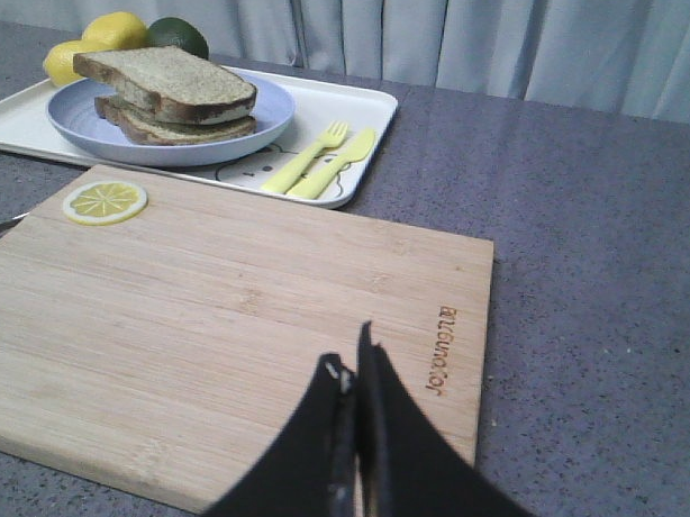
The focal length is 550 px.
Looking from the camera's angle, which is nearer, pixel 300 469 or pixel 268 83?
pixel 300 469

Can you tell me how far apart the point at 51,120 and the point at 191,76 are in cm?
12.6

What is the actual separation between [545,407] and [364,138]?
33.2 centimetres

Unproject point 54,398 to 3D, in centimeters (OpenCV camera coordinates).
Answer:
(-14.4, 6.9, 27.8)

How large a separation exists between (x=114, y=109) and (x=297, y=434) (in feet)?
1.639

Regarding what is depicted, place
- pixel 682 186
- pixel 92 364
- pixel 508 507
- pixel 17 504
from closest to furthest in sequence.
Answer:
pixel 508 507 → pixel 17 504 → pixel 92 364 → pixel 682 186

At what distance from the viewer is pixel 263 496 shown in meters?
0.068

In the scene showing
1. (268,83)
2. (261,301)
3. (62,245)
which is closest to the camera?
(261,301)

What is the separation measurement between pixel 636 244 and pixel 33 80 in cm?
65.0

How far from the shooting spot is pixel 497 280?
40.1 cm

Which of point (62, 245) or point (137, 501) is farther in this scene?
point (62, 245)

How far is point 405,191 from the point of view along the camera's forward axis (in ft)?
1.625

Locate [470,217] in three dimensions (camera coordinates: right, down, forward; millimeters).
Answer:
(106, -35, 468)

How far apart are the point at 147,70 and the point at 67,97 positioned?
10.0 cm

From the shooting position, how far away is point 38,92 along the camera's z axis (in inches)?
23.48

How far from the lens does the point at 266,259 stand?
0.375 metres

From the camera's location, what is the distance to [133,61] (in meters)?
0.501

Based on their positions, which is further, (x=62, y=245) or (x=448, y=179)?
(x=448, y=179)

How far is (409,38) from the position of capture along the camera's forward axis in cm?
69.3

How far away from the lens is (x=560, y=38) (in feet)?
2.139

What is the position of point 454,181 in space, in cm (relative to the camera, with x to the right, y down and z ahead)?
(10.3, -7.2, 51.8)

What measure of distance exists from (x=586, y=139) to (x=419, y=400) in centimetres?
44.9

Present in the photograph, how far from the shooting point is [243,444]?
0.263 metres
